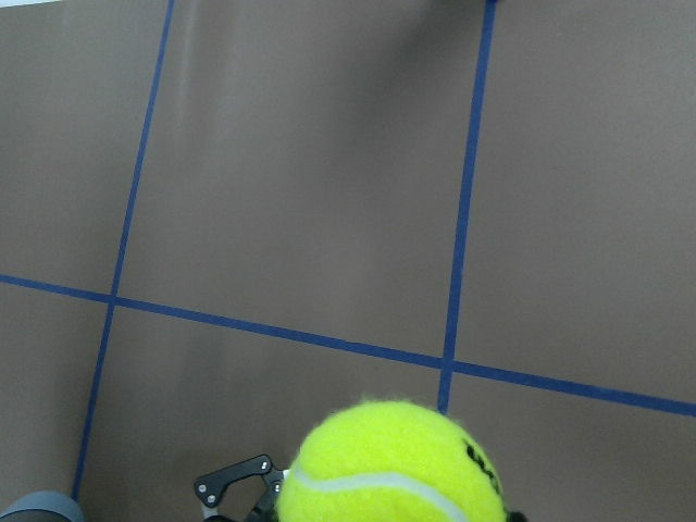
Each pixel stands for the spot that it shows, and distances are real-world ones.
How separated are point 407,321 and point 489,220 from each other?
119mm

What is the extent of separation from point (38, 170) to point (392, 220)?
507 mm

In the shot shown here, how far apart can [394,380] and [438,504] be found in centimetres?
33.8

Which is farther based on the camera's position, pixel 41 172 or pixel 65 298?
pixel 41 172

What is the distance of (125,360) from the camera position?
0.579m

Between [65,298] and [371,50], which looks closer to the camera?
[371,50]

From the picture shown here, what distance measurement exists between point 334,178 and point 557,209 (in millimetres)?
215

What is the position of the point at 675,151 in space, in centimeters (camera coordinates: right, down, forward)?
(26.6, -8.7, 40.6)

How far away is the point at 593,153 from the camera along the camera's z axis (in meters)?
0.429

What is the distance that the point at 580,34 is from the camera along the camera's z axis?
44.6 centimetres

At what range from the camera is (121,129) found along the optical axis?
0.632m

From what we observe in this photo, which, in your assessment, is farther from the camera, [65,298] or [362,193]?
[65,298]

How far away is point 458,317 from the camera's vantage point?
45.0 centimetres

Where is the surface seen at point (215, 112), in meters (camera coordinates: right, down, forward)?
(-0.153, -0.170, 0.582)

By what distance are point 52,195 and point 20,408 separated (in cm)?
27.5

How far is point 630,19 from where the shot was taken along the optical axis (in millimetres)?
433

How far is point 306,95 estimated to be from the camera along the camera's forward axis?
0.540 metres

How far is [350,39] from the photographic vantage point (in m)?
0.530

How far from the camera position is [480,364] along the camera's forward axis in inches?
17.25

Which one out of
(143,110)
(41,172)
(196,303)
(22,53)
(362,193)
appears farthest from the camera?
(22,53)

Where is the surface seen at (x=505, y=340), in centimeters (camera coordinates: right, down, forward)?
(13.6, 7.1, 43.4)

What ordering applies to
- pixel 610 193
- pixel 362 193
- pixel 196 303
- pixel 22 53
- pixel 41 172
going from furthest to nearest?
pixel 22 53, pixel 41 172, pixel 196 303, pixel 362 193, pixel 610 193

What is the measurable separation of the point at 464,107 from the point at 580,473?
333 millimetres
